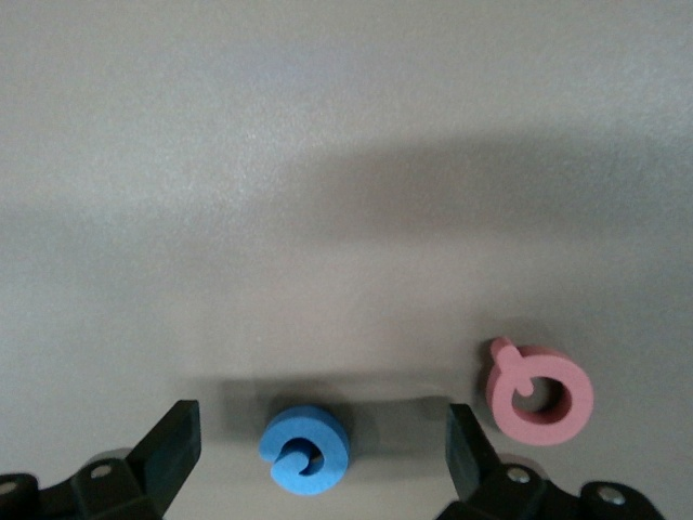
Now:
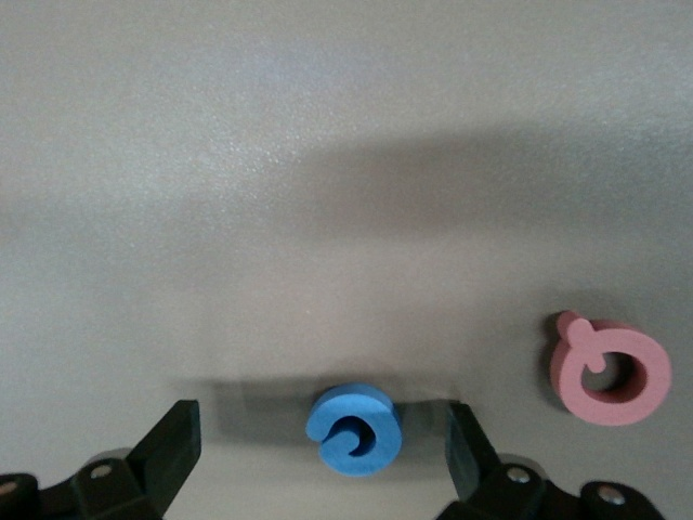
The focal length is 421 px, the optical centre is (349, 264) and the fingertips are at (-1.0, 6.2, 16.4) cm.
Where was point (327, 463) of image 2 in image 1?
[279, 482]
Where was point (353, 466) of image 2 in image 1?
[304, 485]
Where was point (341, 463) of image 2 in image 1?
[293, 482]
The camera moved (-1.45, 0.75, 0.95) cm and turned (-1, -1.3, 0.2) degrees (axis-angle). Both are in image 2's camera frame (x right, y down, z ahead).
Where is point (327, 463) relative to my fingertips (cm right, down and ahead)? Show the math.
Match in image 1: (279, 482)
Lens distortion: small
Without the rotation = (279, 482) rotated by (1, 1.3, -0.2) degrees = (290, 472)
Shift in x = 290 - 327 = -37 px
Pixels from centre = 290 - 349 = -59 px
Depth = (focal length × move right - pixels from centre × move ahead) / shift = (421 × (-1.45) - (-59) × 0.95) / (-37) = (-610.45 - (-56.05)) / (-37) = -554.4 / (-37) = 15.0 cm
Right of the camera = (x - centre x) × depth / focal length = (327 - 349) × 15.0 / 421 = -0.8 cm
Down from the camera = (y - centre y) × depth / focal length = (463 - 264) × 15.0 / 421 = 7.1 cm
Offset = (right, down, depth) - fingertips = (-0.8, 7.1, 15.0) - (-1.0, 6.2, 16.4) = (0.2, 0.9, -1.4) cm
Between the fingers? yes
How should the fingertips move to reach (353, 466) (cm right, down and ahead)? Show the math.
Match in image 1: (304, 485)
Lens distortion: small
Without the rotation = (304, 485) rotated by (1, 1.3, -0.2) degrees = (315, 475)
Shift in x = 315 - 353 = -38 px
Pixels from centre = 315 - 349 = -34 px
Depth = (focal length × move right - pixels from centre × move ahead) / shift = (421 × (-1.45) - (-34) × 0.95) / (-38) = (-610.45 - (-32.3)) / (-38) = -578.15 / (-38) = 15.2 cm
Right of the camera = (x - centre x) × depth / focal length = (353 - 349) × 15.2 / 421 = 0.1 cm
Down from the camera = (y - centre y) × depth / focal length = (466 - 264) × 15.2 / 421 = 7.3 cm
Offset = (right, down, depth) - fingertips = (0.1, 7.3, 15.2) - (-1.0, 6.2, 16.4) = (1.1, 1.1, -1.2) cm
Between the fingers? maybe
